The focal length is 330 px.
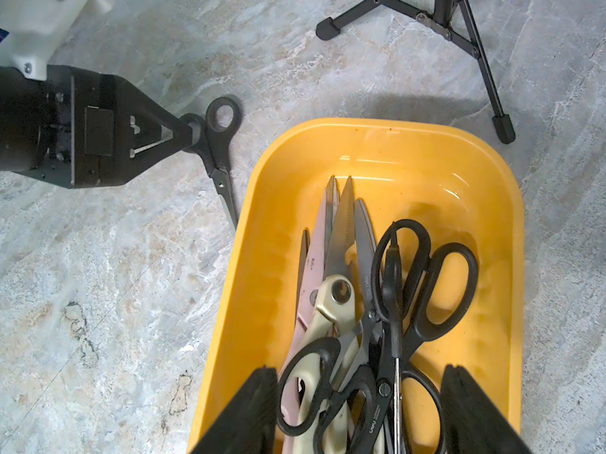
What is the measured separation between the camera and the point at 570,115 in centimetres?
22.1

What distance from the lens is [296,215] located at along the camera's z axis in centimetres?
25.8

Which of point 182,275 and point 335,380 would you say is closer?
point 335,380

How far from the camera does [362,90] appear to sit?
10.81 inches

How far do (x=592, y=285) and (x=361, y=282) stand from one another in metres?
0.155

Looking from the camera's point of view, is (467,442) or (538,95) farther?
(538,95)

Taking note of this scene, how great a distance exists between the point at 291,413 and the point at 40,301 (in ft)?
0.824

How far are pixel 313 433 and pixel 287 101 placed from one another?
23.6cm

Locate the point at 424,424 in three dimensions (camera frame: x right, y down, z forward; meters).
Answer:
(0.080, 0.118, 0.214)

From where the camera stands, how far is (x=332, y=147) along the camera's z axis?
0.749 ft

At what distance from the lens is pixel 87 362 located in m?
0.302

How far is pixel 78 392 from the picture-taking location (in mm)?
300

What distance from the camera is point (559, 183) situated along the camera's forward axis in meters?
0.215

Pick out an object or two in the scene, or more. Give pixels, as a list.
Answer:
- screwed white bracket (42, 4)

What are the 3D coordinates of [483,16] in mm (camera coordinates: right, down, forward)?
(157, -171, 253)

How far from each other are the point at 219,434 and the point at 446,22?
28.2 cm

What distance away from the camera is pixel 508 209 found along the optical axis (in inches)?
6.61
